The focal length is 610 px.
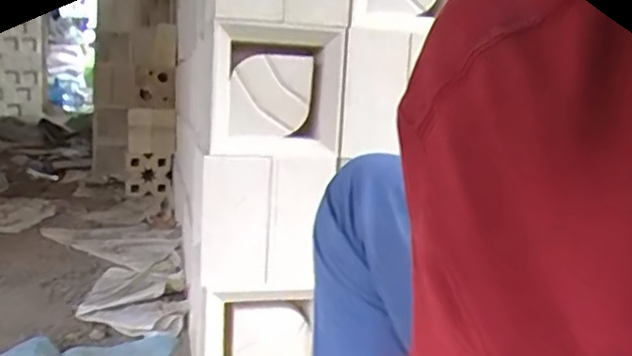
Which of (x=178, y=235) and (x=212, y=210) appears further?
(x=178, y=235)

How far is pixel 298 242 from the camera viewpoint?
1.058 metres

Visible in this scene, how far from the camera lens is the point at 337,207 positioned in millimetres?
584

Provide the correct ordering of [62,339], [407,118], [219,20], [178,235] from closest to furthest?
[407,118] → [219,20] → [62,339] → [178,235]

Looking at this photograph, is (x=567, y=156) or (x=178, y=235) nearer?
(x=567, y=156)

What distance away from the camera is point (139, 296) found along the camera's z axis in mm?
1482

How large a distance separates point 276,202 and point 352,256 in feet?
1.553

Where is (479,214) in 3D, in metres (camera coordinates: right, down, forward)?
(0.061, 0.013, 0.228)

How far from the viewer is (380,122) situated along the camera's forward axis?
3.406 feet

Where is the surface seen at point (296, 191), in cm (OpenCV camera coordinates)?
(-3.2, 2.3, 102.8)

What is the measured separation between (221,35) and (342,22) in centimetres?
20.0

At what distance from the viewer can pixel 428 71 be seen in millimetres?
258

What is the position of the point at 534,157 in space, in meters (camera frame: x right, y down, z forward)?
(0.075, -0.007, 0.210)

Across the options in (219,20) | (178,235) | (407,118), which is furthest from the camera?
(178,235)

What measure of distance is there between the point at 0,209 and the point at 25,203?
0.587ft

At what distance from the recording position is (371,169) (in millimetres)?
567

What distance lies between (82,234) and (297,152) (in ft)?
4.565

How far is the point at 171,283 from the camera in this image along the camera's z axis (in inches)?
62.45

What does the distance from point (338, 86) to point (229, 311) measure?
410mm

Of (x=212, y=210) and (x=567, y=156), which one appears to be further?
(x=212, y=210)

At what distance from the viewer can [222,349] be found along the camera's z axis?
3.337 feet

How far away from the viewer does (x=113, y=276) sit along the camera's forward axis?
170.0 centimetres

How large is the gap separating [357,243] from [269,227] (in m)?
0.459
